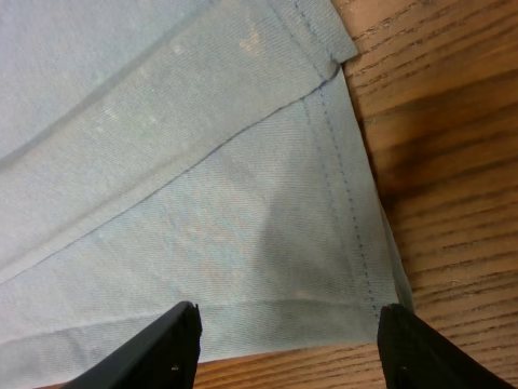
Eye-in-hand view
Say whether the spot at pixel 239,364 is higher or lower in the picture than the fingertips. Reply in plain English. The spot at pixel 239,364 is lower in the picture.
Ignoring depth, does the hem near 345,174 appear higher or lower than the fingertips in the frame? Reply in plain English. In the frame, the hem near 345,174 appears higher than the fingertips.
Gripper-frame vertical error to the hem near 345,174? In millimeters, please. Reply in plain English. For the arm to point straight at the hem near 345,174, its up/down shift in the gripper's own frame is 25mm up.
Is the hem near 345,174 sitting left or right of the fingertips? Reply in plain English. From the hand's current position, the hem near 345,174 is to the right.
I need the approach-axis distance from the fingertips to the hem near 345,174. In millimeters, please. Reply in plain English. The hem near 345,174 lies ahead of the gripper tips, along the gripper axis, by 44mm.
